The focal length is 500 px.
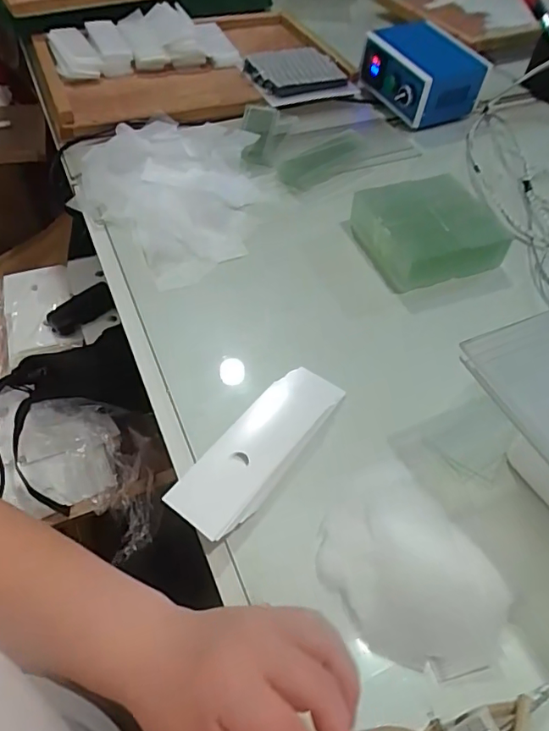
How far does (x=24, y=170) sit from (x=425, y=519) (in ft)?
4.331

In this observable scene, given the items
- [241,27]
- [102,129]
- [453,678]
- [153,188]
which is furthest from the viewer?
[241,27]

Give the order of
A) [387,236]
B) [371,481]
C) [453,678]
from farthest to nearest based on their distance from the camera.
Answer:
1. [387,236]
2. [371,481]
3. [453,678]

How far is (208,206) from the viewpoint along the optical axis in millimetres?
624

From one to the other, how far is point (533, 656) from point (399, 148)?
0.656 m

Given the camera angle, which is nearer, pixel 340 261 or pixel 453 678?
pixel 453 678

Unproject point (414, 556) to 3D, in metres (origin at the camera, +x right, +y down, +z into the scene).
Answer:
(0.108, 0.147, 0.384)

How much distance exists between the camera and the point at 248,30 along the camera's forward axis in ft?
3.078

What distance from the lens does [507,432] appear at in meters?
0.455

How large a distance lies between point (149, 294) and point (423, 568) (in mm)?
379

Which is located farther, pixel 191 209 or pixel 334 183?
pixel 334 183

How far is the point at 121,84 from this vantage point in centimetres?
77.2

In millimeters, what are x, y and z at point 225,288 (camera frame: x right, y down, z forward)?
(-56, -88, 572)

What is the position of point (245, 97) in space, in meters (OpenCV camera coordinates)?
(-0.046, -0.420, 0.782)

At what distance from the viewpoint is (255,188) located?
65.7 centimetres

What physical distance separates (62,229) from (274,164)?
2.650 ft

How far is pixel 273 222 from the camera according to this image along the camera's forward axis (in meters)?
0.635

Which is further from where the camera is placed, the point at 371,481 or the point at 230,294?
the point at 230,294

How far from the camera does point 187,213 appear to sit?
2.012ft

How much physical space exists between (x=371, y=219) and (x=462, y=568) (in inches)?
15.00

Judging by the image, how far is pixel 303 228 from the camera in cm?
63.1

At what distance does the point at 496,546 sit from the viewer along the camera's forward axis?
1.292 feet

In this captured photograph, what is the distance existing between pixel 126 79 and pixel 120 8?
167 mm
